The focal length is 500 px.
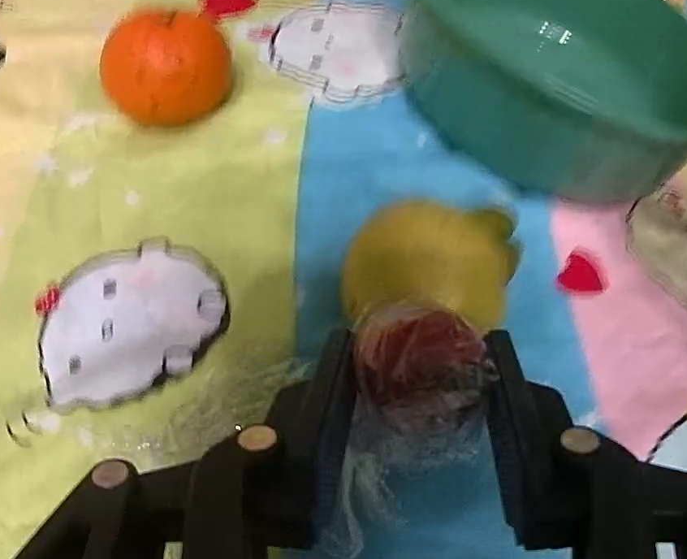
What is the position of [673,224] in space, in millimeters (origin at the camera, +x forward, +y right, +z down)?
(236, 185, -27)

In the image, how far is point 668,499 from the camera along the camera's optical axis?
0.063 meters

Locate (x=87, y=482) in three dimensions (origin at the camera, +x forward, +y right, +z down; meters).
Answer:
(0.073, -0.045, 0.036)

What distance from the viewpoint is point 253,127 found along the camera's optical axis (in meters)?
0.225

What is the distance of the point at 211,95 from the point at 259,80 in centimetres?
4.4

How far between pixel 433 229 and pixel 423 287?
19 millimetres

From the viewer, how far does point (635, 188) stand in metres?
0.208

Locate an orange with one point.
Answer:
[166,67]

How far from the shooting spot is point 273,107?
9.20 inches

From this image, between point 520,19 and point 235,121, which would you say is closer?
point 235,121

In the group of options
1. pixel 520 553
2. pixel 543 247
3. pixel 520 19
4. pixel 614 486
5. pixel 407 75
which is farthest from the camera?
pixel 520 19

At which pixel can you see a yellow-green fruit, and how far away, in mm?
[428,266], 143 mm

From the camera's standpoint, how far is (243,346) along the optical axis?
168mm

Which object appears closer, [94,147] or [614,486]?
[614,486]

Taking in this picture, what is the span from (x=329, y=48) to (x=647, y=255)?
0.213 m

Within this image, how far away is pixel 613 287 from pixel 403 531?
147 millimetres

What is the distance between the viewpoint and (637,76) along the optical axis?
0.282 meters

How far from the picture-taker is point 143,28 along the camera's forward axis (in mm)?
187

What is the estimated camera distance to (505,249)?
17.6cm
